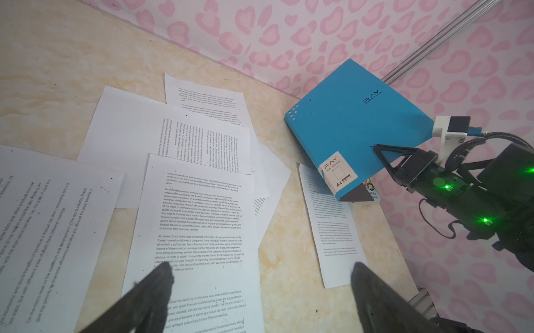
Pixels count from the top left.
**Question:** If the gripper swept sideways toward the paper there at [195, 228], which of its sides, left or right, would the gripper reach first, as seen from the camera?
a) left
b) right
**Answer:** b

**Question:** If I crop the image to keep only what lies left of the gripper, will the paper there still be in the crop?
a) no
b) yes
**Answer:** b

